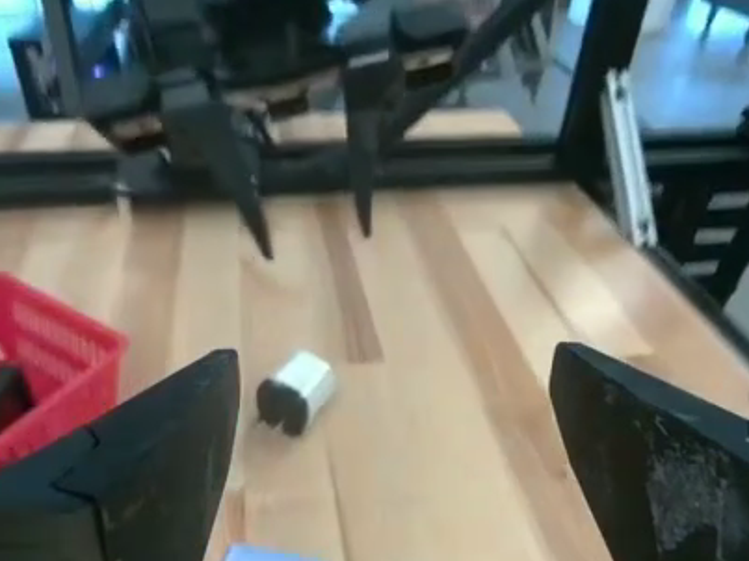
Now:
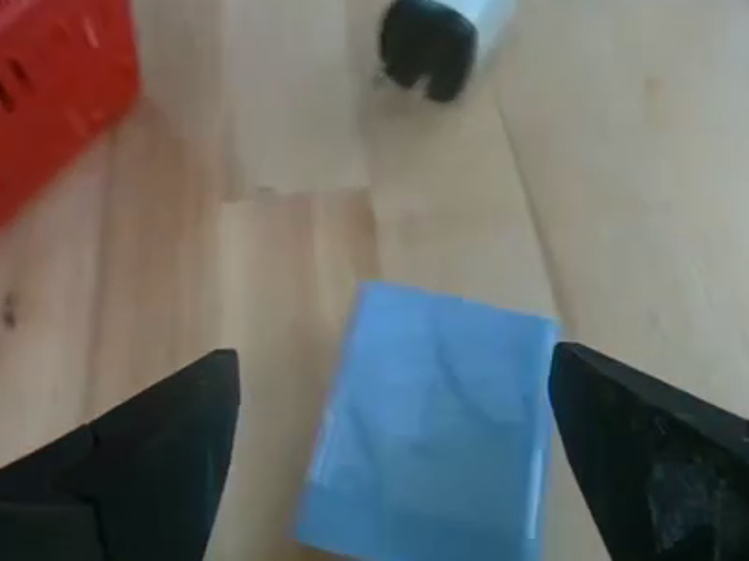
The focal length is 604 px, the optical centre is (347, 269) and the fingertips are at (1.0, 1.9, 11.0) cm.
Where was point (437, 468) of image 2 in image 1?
out of view
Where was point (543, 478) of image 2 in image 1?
out of view
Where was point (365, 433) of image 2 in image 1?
out of view
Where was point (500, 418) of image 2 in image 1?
out of view
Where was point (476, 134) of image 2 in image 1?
[309, 456]
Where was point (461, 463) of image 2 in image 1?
out of view
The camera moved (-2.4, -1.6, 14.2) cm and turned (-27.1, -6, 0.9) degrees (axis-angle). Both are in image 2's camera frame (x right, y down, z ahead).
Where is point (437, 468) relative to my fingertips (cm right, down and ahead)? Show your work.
In image 1: out of view, so can't triangulate
Depth by eye ~ 11.2 cm
Right of the camera = (x - centre x) * depth / focal length = (437 - 347) * 11.2 / 604 = 1.7 cm
Down from the camera = (y - centre y) * depth / focal length = (468 - 269) * 11.2 / 604 = 3.7 cm
From the fingertips = (right, down, depth) - fingertips = (1.7, 3.7, 11.2) - (1.0, 1.9, 11.0) = (0.7, 1.8, 0.2) cm
Between the fingers? maybe
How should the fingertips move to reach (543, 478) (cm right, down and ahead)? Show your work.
In image 1: out of view, so can't triangulate
Depth by eye ~ 11.2 cm
Right of the camera = (x - centre x) * depth / focal length = (543 - 347) * 11.2 / 604 = 3.6 cm
Down from the camera = (y - centre y) * depth / focal length = (478 - 269) * 11.2 / 604 = 3.9 cm
From the fingertips = (right, down, depth) - fingertips = (3.6, 3.9, 11.2) - (1.0, 1.9, 11.0) = (2.6, 2.0, 0.2) cm
Between the fingers? no
